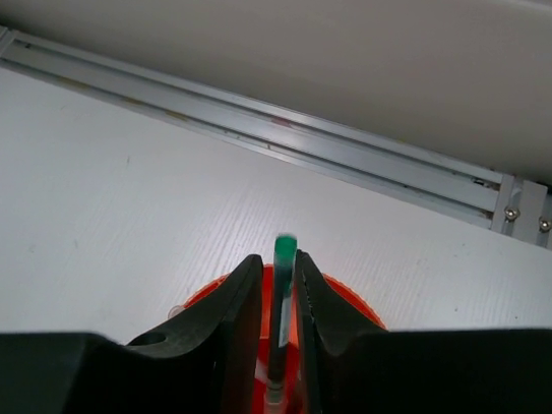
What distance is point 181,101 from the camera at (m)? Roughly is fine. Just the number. 0.43
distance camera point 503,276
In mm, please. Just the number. 315
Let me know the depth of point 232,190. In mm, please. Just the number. 371
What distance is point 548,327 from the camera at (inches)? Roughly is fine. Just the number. 12
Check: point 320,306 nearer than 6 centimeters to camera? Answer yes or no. no
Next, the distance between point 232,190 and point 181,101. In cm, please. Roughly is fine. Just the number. 13
